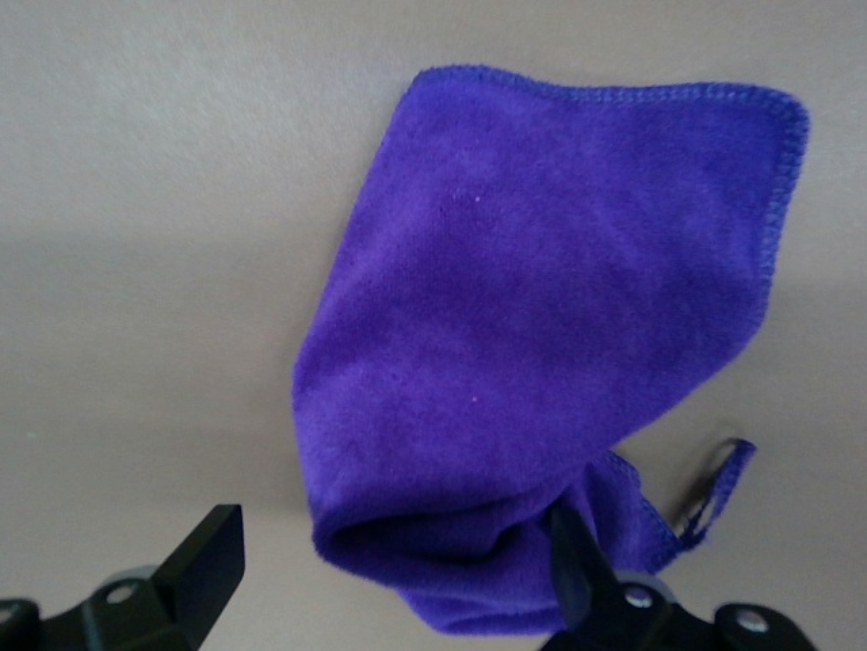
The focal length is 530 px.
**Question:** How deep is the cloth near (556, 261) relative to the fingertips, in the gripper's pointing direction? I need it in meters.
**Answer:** About 0.012 meters along the axis.

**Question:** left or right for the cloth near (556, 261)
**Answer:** The answer is right.

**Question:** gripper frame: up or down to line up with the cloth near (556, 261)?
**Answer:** Shift up.

